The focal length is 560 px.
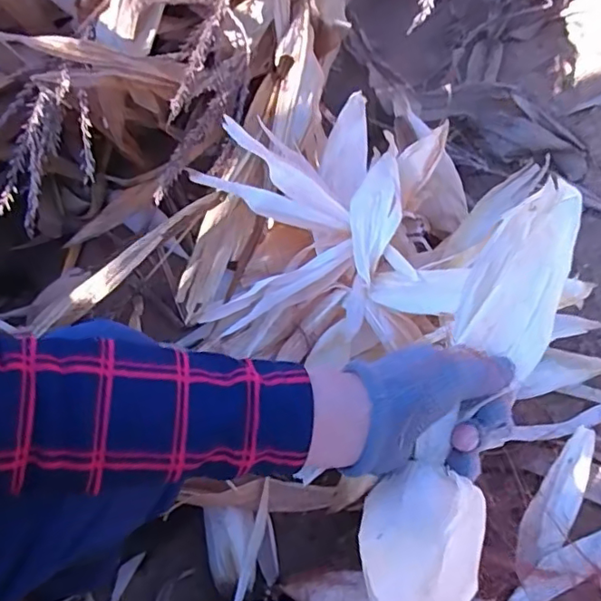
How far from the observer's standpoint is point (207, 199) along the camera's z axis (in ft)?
1.84

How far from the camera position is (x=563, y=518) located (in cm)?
60.2

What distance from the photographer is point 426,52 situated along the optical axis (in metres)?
1.23

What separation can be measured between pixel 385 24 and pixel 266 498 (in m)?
1.07

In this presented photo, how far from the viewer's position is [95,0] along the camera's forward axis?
59.0 cm

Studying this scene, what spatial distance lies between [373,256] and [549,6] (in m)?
0.88

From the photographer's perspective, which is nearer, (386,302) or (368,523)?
(368,523)

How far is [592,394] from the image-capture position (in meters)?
0.71

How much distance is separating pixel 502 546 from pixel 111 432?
1.629 ft

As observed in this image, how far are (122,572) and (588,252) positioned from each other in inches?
30.55

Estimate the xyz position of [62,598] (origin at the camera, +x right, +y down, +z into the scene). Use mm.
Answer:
(-273, 342, 620)

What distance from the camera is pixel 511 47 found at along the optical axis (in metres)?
1.20

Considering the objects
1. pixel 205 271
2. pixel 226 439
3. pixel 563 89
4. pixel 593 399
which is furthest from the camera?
pixel 563 89

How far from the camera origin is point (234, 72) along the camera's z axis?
24.69 inches

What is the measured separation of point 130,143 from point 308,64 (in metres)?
0.33

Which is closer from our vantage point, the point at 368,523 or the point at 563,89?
the point at 368,523

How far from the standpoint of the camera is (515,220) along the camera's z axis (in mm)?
388

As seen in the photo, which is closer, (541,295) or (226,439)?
(226,439)

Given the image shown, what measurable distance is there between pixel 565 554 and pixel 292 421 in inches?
17.78

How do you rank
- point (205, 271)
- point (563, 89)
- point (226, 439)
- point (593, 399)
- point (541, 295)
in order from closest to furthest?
point (226, 439)
point (541, 295)
point (205, 271)
point (593, 399)
point (563, 89)

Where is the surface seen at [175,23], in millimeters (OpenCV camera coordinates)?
(-176, -389, 779)

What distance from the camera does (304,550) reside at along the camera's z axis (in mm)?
694

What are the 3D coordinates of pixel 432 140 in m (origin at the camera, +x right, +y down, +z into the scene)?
(0.149, -0.181, 0.641)
